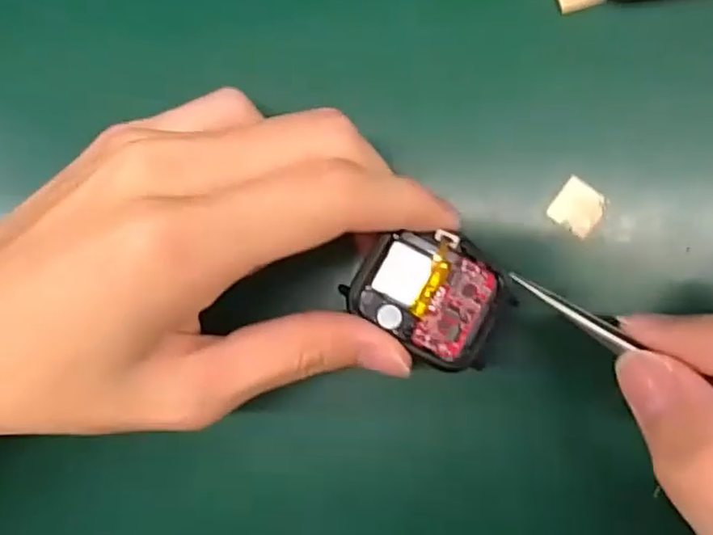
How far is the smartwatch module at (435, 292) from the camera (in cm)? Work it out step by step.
Edge pixels: (368, 252), (489, 337)
Real span ≈ 4.5 cm
Apparent span = √((489 - 368)² + (337 - 252)²) = 148 px
Focal length ≈ 640 px
Depth = focal length × real span / apparent span = 640 × 4.5 / 148 = 19.5 cm
